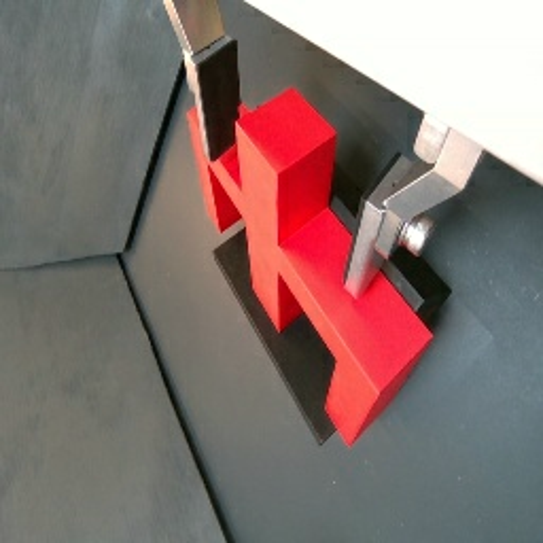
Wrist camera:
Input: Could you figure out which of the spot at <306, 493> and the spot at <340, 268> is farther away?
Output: the spot at <306, 493>
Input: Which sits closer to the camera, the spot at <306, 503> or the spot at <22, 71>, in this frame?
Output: the spot at <306, 503>
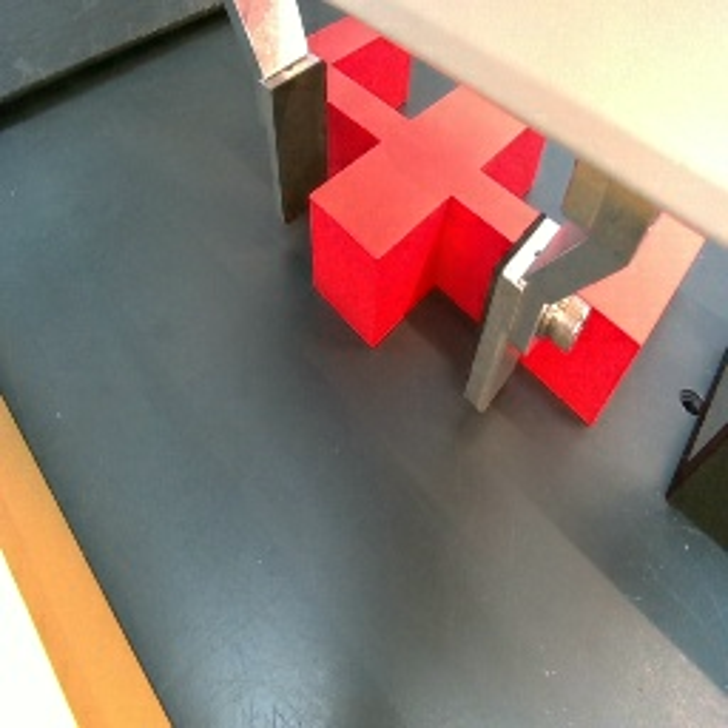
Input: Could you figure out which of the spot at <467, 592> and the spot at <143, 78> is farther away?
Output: the spot at <143, 78>
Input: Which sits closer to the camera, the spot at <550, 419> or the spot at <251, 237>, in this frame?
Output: the spot at <550, 419>
